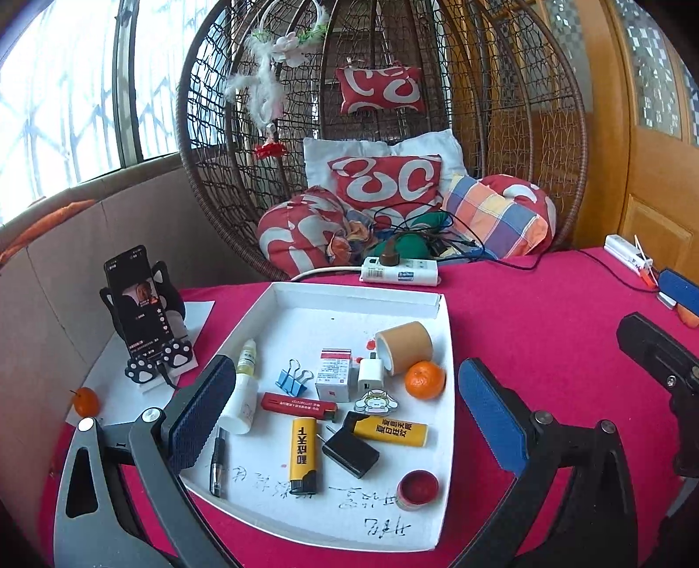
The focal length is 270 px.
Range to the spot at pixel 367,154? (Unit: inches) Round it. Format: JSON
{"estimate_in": 35}

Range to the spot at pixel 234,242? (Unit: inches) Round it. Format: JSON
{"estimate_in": 18}

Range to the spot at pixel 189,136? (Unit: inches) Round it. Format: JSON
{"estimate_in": 16}

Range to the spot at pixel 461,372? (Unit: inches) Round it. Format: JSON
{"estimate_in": 4}

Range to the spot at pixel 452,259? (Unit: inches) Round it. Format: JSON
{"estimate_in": 21}

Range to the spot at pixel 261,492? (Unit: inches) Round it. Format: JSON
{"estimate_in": 7}

